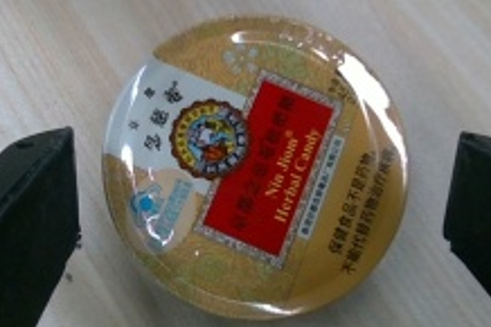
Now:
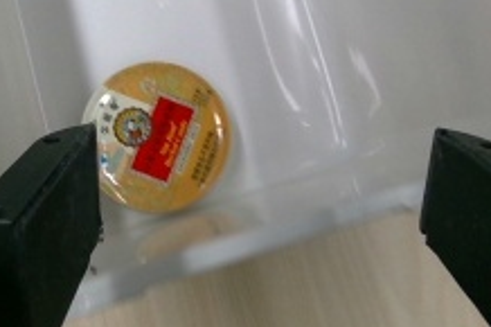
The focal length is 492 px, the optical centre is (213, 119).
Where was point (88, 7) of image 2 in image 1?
out of view
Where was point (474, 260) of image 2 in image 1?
on the gripper
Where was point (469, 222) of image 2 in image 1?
on the gripper
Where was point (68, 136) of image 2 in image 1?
on the gripper
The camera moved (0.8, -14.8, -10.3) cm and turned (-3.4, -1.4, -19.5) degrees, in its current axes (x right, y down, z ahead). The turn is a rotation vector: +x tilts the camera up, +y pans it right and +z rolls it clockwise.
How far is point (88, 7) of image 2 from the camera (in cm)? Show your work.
In image 1: out of view, so can't triangulate
Depth ≈ 26.4 cm
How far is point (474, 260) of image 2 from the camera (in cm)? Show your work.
In image 1: it moves with the camera, so can't triangulate
Depth ≈ 8.5 cm
